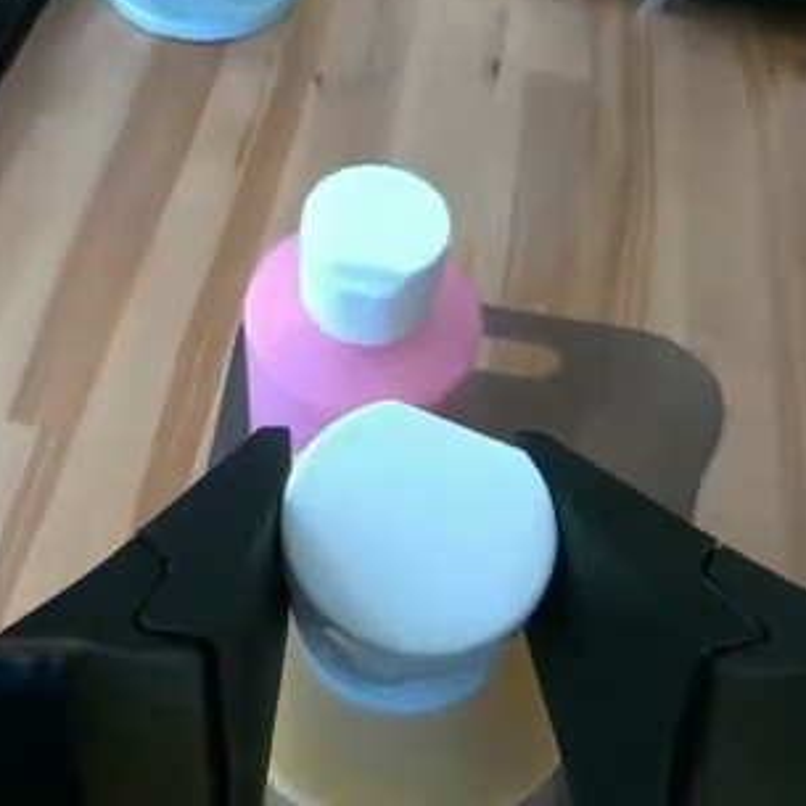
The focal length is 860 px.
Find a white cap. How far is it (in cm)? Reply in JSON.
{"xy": [376, 215], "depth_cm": 15.9}
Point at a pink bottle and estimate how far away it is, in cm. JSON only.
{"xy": [363, 318], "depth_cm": 16.2}
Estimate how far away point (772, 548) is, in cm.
30.3
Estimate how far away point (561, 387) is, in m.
0.276
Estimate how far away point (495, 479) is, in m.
0.084
